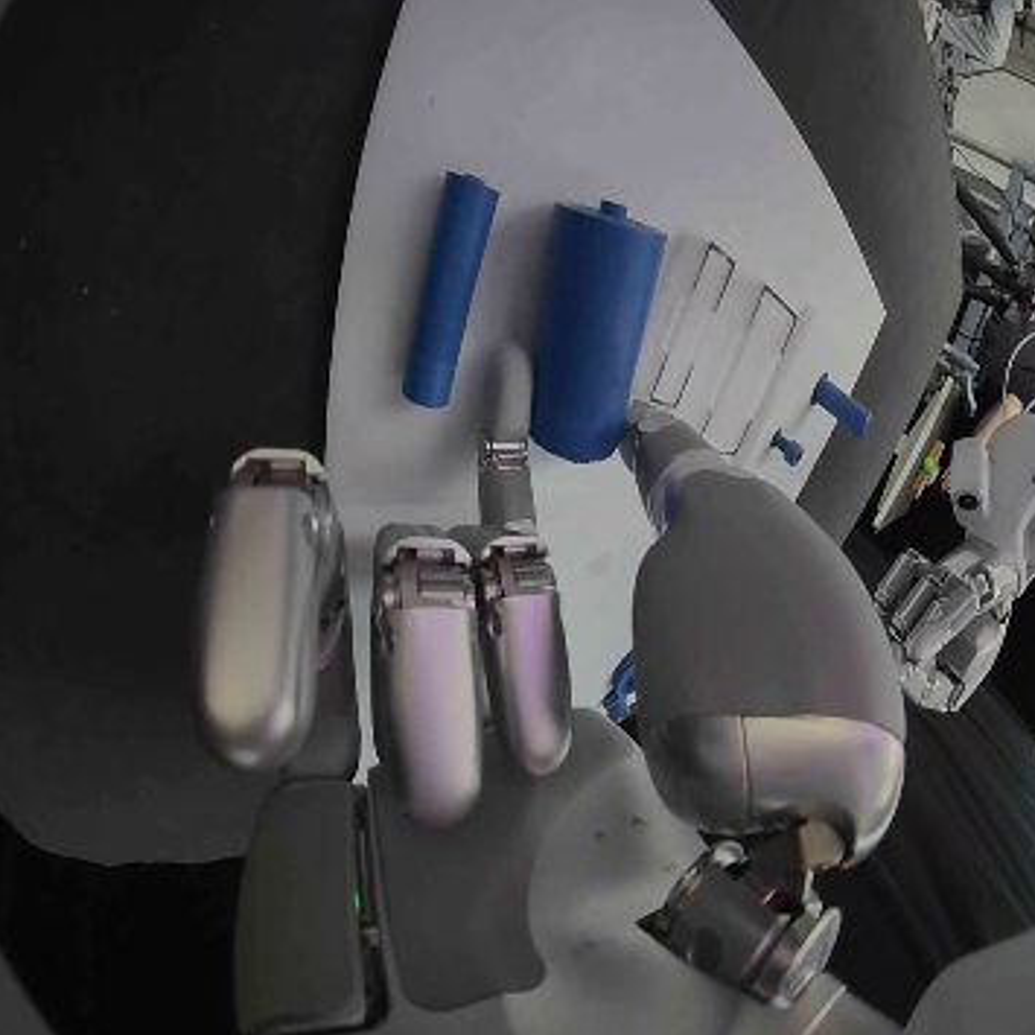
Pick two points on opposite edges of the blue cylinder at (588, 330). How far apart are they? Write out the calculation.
Actual size ~ 3.0 cm
Edge pixels: (542, 325), (643, 338)
Size in the image = sqrt((643 - 542)**2 + (338 - 325)**2) = 102 px
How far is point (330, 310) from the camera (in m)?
0.093
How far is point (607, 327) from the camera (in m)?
0.107
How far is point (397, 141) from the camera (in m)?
0.078
